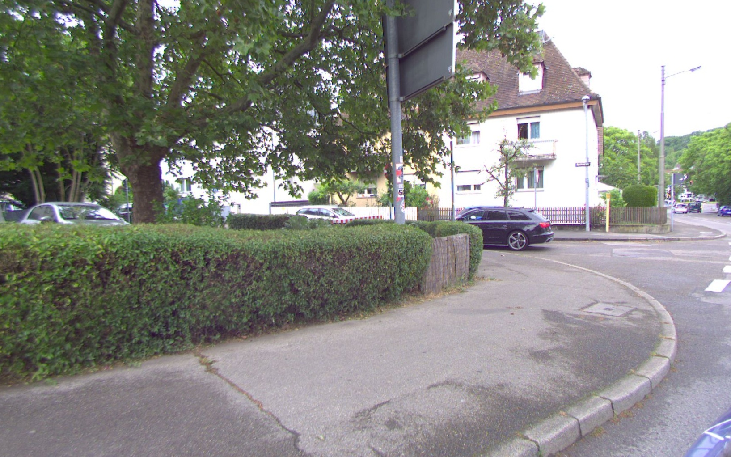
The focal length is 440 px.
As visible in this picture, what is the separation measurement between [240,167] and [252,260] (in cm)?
829

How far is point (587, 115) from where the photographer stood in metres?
24.4

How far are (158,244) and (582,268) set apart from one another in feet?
30.2

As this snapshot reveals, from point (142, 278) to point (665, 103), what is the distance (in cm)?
3316

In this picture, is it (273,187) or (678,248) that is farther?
(273,187)

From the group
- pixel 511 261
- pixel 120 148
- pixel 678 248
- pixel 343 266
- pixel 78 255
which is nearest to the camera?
pixel 78 255

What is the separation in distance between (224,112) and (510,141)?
1838 centimetres

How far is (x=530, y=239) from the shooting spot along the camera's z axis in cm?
1517

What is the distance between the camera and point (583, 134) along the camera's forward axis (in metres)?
24.6

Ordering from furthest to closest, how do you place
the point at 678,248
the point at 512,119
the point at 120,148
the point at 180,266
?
the point at 512,119 → the point at 678,248 → the point at 120,148 → the point at 180,266

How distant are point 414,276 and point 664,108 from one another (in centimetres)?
2976

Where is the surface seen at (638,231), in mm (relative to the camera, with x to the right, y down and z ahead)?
(12477, 125, 20437)

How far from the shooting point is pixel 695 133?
79.8 meters

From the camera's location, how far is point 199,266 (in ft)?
12.9

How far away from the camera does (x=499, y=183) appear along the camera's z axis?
27.0 meters

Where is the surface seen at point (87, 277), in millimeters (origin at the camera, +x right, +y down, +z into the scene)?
(-2159, 363, 3442)

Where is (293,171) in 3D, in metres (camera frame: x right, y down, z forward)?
(-1.87, -1.44, 11.46)

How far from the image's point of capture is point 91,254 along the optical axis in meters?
3.36

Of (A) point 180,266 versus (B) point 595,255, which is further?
(B) point 595,255

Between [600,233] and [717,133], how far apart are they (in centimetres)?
7001

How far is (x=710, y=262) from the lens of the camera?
1174 centimetres

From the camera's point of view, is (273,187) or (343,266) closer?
(343,266)

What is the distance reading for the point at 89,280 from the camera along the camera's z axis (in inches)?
134
